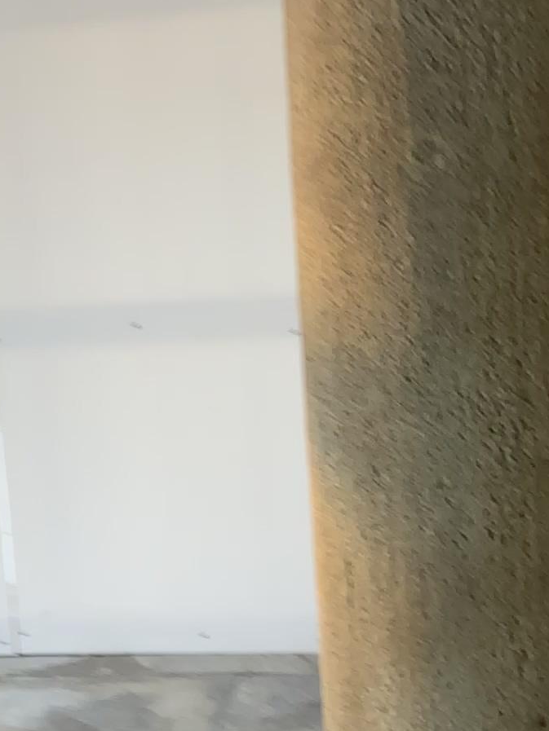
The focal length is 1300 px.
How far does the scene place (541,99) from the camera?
0.89m

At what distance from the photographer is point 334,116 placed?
0.97 m

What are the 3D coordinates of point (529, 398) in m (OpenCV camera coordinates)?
(0.18, 0.02, 0.92)

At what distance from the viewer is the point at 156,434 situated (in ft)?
13.1

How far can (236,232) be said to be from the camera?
3.87 meters

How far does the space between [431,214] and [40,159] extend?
3116 millimetres

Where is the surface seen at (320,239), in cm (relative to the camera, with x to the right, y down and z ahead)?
(4, -10, 100)

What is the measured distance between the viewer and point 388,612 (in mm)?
1015

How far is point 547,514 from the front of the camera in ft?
3.07

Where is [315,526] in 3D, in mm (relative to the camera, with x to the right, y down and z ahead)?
(34, 133, 1077)

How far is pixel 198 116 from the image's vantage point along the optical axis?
3805 mm

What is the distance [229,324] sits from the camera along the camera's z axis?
12.8ft

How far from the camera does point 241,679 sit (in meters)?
3.93
